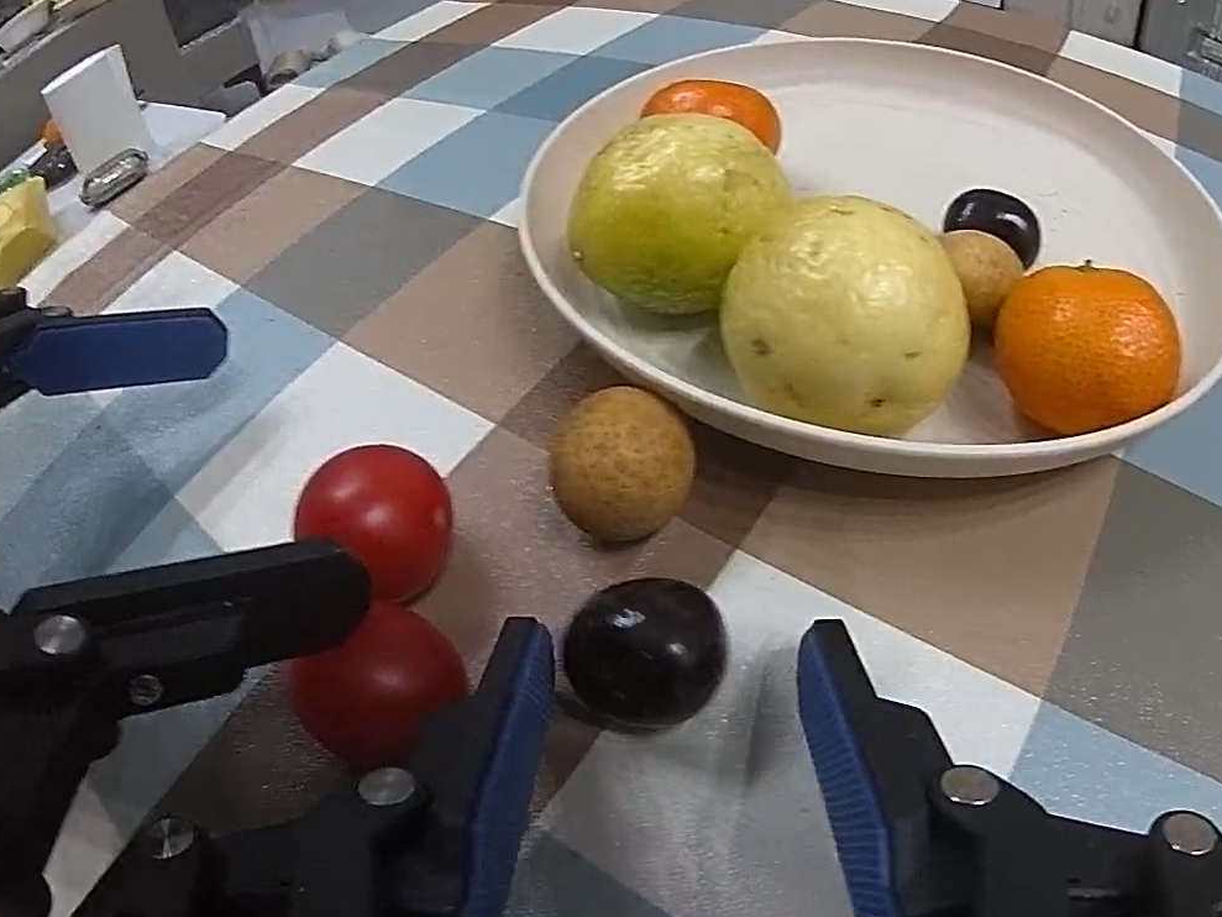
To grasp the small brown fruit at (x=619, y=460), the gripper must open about 0.028 m.
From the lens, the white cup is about 0.484 m away.
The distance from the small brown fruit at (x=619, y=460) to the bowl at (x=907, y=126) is 0.179 m.
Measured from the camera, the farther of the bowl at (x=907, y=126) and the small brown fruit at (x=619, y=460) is the bowl.
